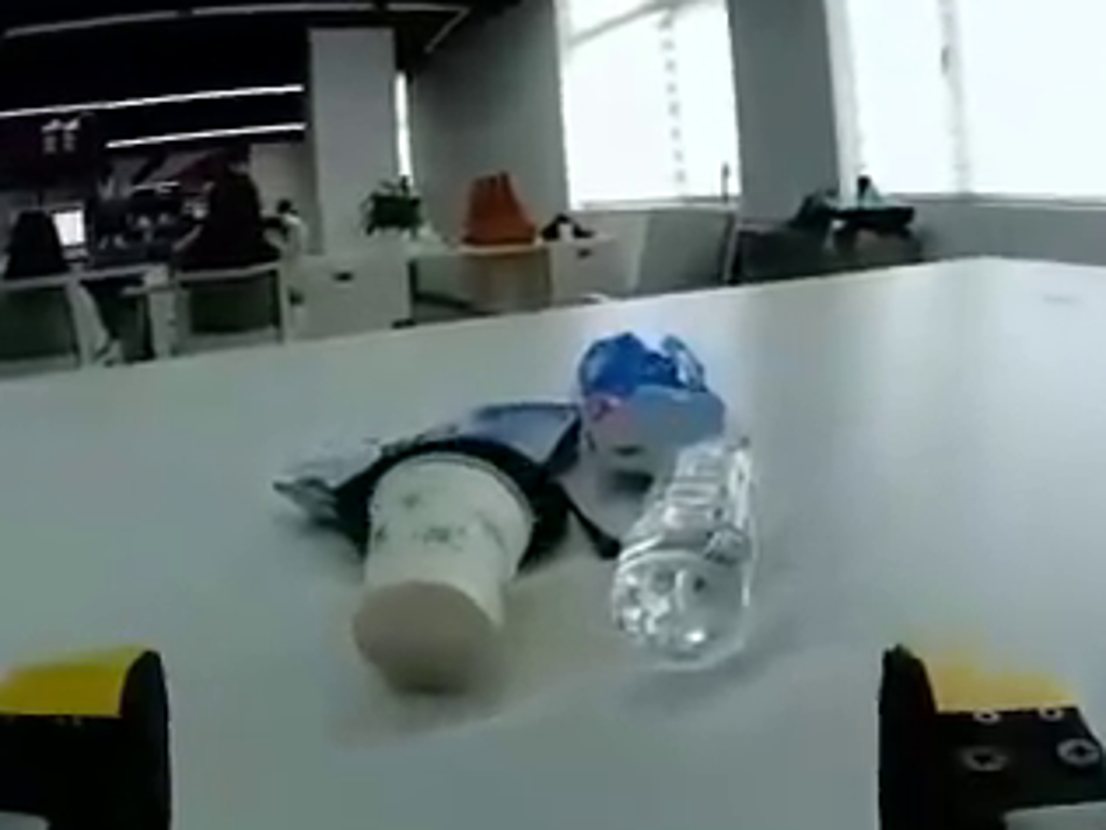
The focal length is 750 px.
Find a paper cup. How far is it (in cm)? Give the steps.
Position in the image: (449, 537)
Edge pixels: (369, 563), (508, 583)
Apparent size = sqrt((508 - 369)^2 + (583 - 563)^2) = 140 px
Actual size: about 5.3 cm
Distance from the camera = focal length * actual size / apparent size = 750 * 5.3 / 140 = 28.4 cm
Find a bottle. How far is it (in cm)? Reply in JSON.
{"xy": [687, 548], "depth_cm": 26.4}
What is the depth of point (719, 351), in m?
0.842
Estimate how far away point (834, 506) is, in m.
0.403
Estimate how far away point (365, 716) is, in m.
0.247
